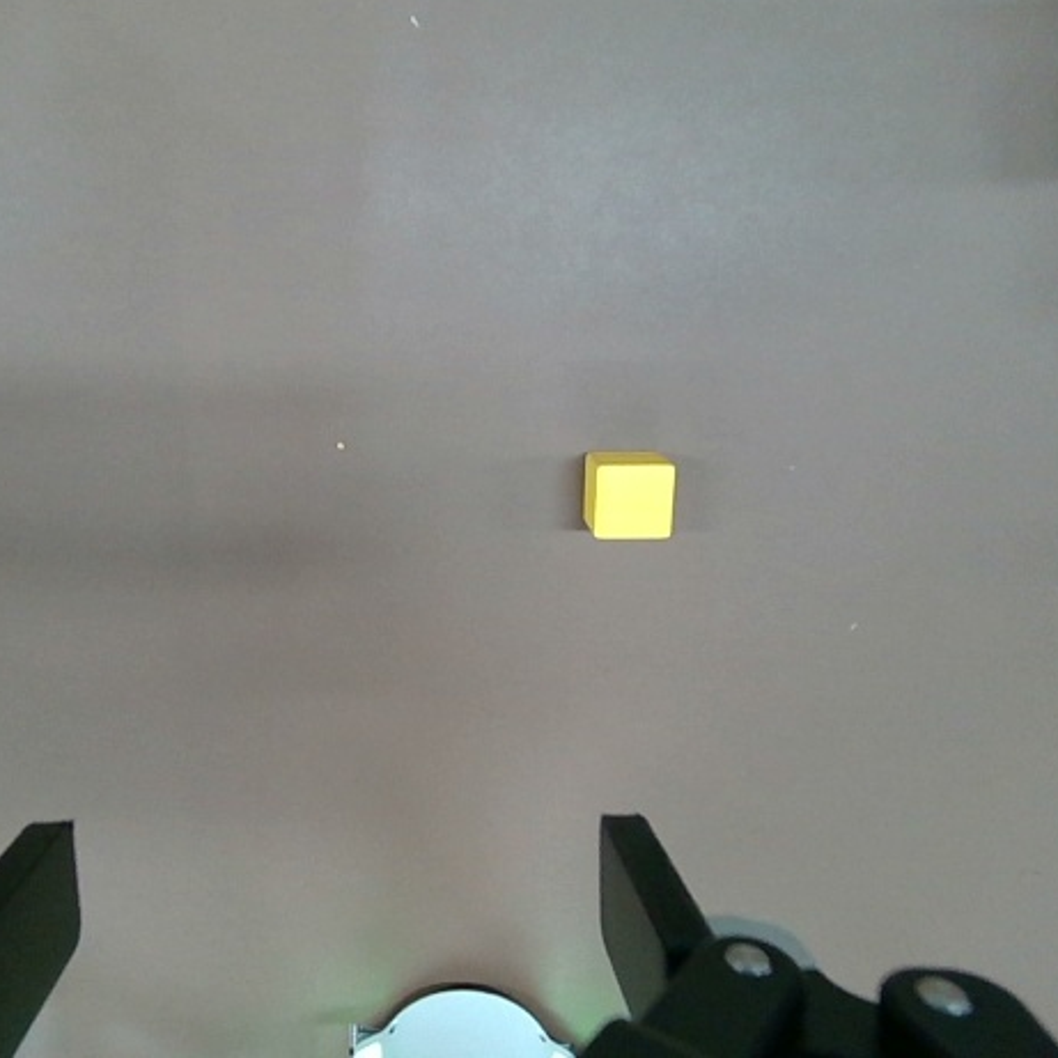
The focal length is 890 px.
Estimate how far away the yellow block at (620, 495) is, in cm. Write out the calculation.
Real size ≈ 5.5 cm
Opposite edges: (586, 495), (673, 495)
Size in pixels = 673 − 586 = 87 px
Depth = focal length × real size / size in pixels = 890 × 5.5 / 87 = 56.3 cm
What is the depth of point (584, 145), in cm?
55.8
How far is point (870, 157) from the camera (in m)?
0.549
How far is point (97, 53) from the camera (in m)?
0.560
